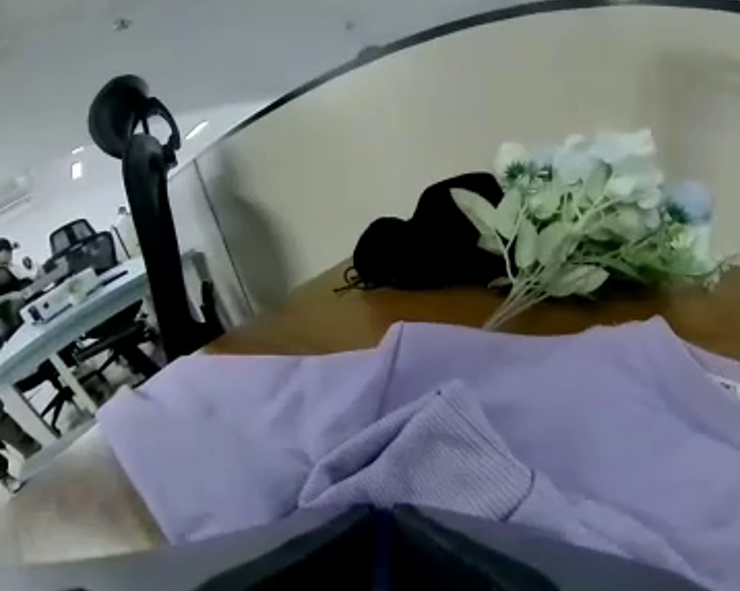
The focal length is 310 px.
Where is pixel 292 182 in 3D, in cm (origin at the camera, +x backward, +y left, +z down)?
(-59.2, 14.8, -21.8)

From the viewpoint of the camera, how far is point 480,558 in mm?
56

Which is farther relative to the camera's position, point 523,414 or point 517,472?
point 523,414

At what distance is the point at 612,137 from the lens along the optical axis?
17.5 cm

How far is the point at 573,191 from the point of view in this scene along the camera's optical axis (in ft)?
0.655

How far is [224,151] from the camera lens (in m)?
0.699

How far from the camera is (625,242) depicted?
0.611 ft

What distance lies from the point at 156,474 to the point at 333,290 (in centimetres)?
23.7

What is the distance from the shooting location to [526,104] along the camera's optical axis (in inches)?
11.85

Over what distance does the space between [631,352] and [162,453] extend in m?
0.262

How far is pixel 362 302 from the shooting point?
296 millimetres

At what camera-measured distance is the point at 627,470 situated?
0.079 meters

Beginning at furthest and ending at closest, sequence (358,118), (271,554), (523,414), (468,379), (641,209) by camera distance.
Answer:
(358,118) > (641,209) > (468,379) > (523,414) > (271,554)

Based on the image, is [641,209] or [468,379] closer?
[468,379]

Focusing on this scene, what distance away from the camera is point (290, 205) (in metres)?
0.625

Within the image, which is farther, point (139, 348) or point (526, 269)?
point (139, 348)

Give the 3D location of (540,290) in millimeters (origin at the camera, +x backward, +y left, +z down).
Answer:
(-194, -114, -6)

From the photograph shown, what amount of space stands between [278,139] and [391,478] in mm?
616

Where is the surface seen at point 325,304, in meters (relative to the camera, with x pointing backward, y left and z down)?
(-0.313, 0.045, 0.009)

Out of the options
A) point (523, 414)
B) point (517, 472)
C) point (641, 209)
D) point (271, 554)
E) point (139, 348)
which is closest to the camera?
point (271, 554)

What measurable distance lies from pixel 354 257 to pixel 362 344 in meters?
0.136

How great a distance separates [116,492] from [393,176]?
0.466 meters

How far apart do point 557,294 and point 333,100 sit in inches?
17.17
